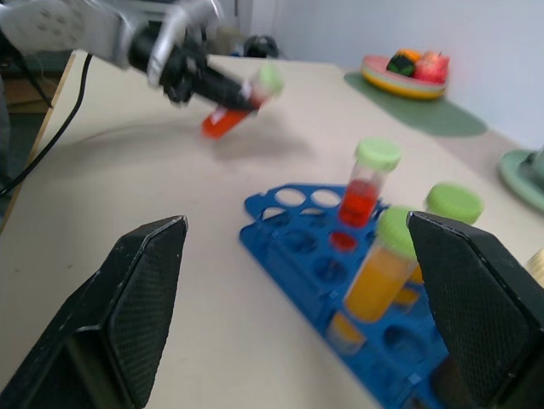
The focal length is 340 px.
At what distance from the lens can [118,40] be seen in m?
0.337

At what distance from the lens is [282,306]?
279 mm

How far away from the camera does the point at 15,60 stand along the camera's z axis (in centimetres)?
34.5

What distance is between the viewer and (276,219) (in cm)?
30.4

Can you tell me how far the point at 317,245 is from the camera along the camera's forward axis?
0.276 meters

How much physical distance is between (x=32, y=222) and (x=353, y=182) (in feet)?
0.951

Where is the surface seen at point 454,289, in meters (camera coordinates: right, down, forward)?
(0.041, 0.019, 0.077)

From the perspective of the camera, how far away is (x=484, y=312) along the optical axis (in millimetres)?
67

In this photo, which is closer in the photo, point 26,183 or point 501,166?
point 26,183

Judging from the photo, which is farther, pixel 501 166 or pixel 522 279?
pixel 501 166

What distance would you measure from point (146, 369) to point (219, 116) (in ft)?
1.202

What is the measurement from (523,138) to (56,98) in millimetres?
777

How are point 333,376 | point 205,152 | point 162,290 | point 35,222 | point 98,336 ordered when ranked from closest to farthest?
point 98,336
point 162,290
point 333,376
point 35,222
point 205,152

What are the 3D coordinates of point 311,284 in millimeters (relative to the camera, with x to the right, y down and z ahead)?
(29, 58, 245)

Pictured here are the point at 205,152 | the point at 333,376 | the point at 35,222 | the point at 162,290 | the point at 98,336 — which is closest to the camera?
the point at 98,336

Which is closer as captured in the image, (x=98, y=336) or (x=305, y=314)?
(x=98, y=336)

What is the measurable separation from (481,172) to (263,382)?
46.7 cm

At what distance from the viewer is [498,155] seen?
57.2 centimetres

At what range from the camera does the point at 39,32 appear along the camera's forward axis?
31.8 centimetres

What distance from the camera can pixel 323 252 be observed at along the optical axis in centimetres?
26.9

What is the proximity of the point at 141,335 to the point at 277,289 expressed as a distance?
232 millimetres

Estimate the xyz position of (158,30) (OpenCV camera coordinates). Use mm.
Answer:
(-116, -178, 339)

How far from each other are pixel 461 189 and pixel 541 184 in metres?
0.328
